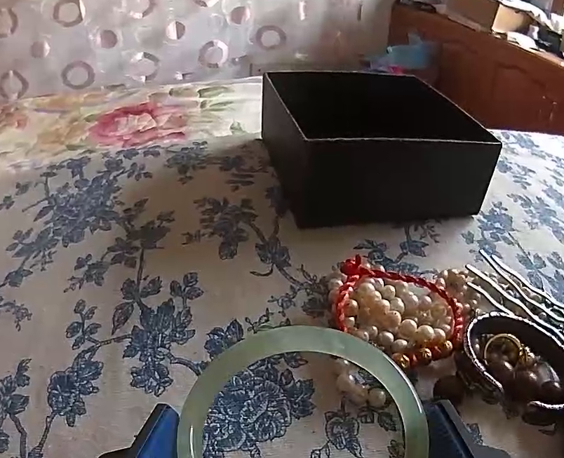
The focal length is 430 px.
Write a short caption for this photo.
A gripper holds a bangle near assorted jewelry and an open box on a flowered cloth.
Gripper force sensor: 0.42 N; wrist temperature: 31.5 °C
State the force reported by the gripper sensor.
The gripper force sensor reads 0.42 N.
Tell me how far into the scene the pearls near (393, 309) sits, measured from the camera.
The camera is 18.1 cm from the pearls near (393, 309).
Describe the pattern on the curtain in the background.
Rings and dots
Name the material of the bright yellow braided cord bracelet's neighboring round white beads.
The braided cord is red; the beads look like pearls.
